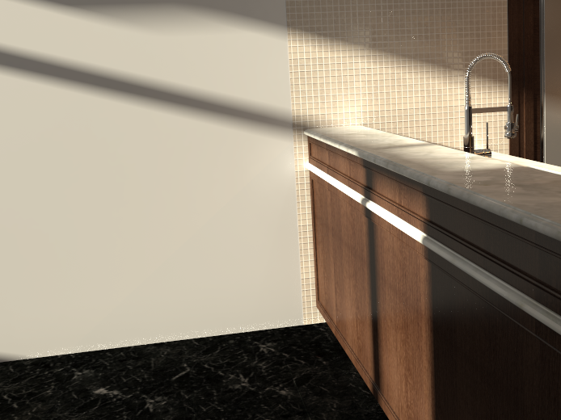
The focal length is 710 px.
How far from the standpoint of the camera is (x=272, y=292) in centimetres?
396

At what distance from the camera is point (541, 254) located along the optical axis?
143 centimetres

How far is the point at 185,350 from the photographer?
377 centimetres

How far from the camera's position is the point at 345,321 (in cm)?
333

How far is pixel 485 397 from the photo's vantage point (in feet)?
5.88

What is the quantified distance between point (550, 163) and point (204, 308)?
2144 millimetres

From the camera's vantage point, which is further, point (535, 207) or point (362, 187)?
point (362, 187)

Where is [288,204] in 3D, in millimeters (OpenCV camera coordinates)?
(47, -29, 3881)

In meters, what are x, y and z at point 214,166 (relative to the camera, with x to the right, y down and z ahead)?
(-0.35, -0.23, 3.78)

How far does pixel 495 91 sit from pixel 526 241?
2667 millimetres

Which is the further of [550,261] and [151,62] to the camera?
[151,62]

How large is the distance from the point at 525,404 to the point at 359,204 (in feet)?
4.50

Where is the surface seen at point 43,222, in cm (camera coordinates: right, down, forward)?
(-120, 6, 370)

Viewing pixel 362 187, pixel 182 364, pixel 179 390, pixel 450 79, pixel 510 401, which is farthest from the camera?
pixel 450 79

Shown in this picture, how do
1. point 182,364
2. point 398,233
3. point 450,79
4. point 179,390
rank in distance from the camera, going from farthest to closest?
point 450,79 > point 182,364 > point 179,390 > point 398,233

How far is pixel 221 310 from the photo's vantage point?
393cm

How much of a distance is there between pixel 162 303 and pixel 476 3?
2.36m

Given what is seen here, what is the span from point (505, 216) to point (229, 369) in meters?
2.23

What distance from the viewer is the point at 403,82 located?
3.85 metres

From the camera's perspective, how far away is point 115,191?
373cm

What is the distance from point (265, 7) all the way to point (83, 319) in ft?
6.17

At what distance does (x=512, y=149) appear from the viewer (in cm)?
401
